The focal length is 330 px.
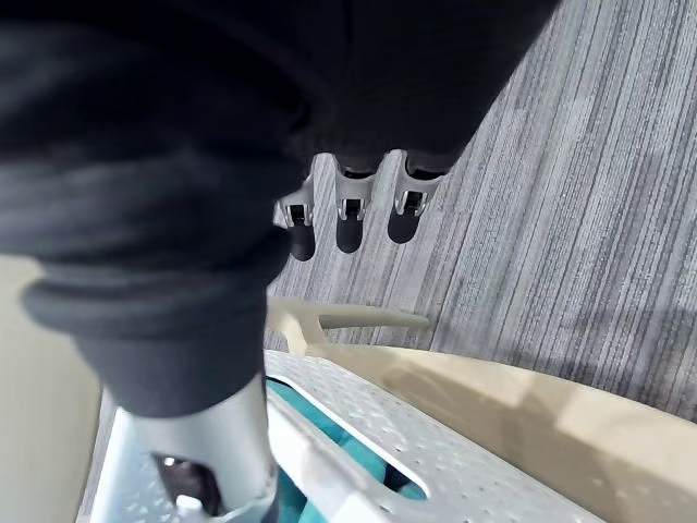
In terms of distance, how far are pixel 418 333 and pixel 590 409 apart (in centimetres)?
54.3

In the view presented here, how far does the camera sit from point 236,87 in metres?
0.041

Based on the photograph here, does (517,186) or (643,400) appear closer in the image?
(643,400)

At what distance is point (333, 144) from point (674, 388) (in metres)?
0.590

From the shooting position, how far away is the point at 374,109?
0.198ft

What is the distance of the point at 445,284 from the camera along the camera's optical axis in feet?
2.234

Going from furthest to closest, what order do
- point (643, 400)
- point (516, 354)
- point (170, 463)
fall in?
point (516, 354) → point (643, 400) → point (170, 463)

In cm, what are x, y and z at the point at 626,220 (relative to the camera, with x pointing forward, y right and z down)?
(48.9, 42.9, -8.2)

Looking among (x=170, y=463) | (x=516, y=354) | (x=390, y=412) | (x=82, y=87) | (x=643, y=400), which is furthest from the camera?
(x=516, y=354)

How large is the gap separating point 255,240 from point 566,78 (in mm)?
753

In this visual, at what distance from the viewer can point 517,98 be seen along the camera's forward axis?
2.098 ft

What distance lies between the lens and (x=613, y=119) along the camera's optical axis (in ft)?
1.711

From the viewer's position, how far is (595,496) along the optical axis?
162 mm

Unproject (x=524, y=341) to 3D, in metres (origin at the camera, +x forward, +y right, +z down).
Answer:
(0.559, 0.313, 0.112)

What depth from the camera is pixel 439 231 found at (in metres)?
0.714

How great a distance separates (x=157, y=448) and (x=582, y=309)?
0.606 m

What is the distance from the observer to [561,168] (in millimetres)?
564

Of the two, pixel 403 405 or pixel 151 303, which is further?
pixel 403 405

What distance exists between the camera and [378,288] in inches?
31.99

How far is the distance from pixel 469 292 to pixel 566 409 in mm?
474

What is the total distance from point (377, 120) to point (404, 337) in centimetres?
70.4

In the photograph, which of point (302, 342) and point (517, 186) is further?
point (517, 186)

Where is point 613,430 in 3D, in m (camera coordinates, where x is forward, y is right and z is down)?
(0.167, 0.140, 0.079)
